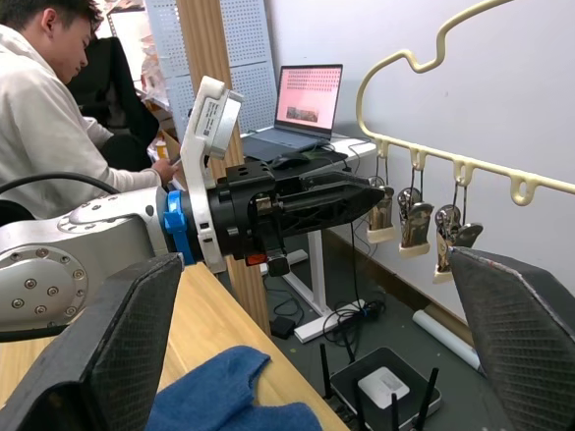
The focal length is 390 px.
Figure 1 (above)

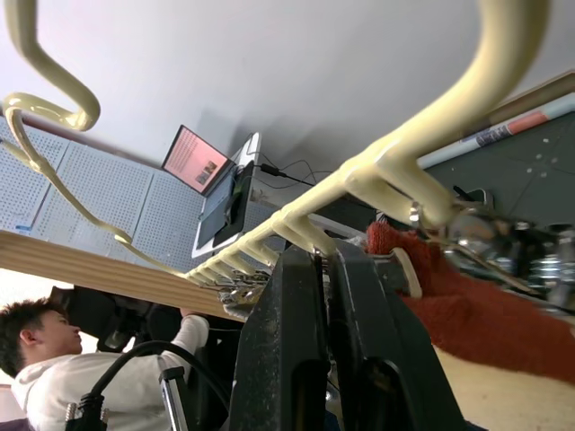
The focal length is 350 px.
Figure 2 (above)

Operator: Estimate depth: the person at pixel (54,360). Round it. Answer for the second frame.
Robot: ~96cm.
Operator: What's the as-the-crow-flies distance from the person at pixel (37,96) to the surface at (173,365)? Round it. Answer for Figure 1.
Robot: ~71cm.
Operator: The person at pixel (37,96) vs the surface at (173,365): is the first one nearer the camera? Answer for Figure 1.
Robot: No.
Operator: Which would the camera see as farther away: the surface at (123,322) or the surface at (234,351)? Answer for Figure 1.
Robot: The surface at (234,351).
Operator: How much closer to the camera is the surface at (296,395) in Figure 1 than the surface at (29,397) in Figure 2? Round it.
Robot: 49cm.
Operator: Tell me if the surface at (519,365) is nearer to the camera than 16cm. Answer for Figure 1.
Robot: Yes.
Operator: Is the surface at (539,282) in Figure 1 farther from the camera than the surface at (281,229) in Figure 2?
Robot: No.
